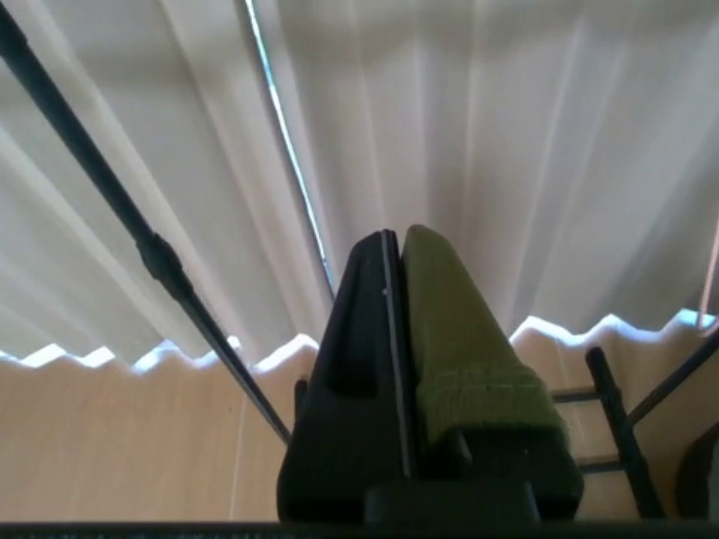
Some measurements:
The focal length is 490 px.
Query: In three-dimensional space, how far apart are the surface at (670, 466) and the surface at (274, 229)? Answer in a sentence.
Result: From the surface at (670, 466) to the surface at (274, 229) it is 38.5 inches.
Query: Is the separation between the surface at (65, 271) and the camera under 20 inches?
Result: no
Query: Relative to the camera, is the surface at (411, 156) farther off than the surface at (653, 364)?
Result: no
